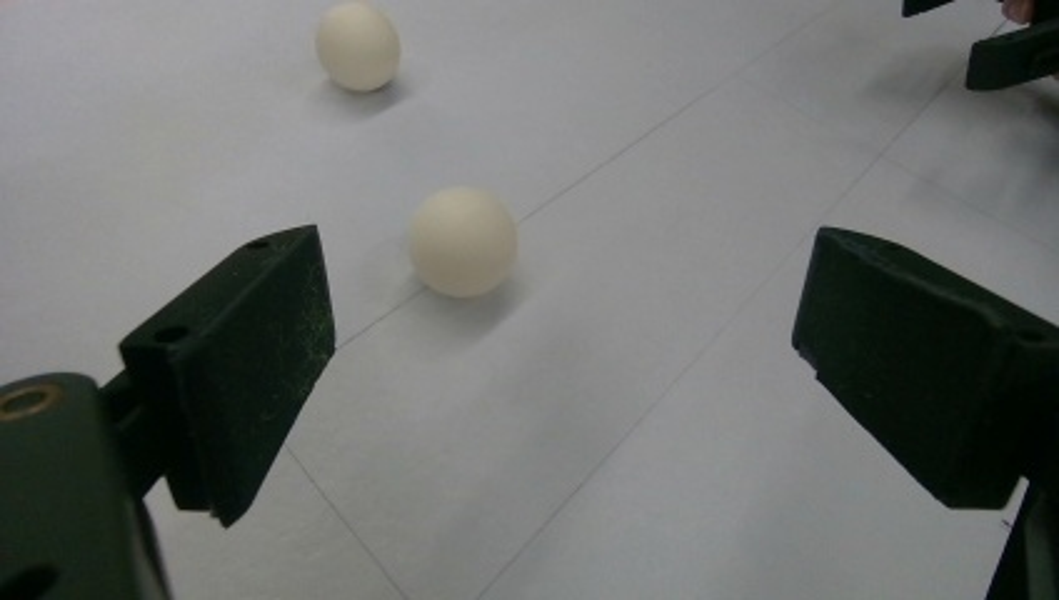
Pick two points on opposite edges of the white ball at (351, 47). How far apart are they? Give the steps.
Actual size ≈ 3.8 cm
Endpoints: (315, 47), (398, 47)
Apparent size = 398 - 315 = 83 px
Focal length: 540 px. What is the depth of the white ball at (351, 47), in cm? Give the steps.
Distance from the camera = focal length × actual size / apparent size = 540 × 3.8 / 83 = 24.7 cm
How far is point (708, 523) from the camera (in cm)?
16.9
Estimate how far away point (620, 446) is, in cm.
18.1
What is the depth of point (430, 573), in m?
0.15
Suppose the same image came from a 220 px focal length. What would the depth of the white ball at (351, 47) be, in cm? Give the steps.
Distance from the camera = focal length × actual size / apparent size = 220 × 3.8 / 83 = 10.1 cm
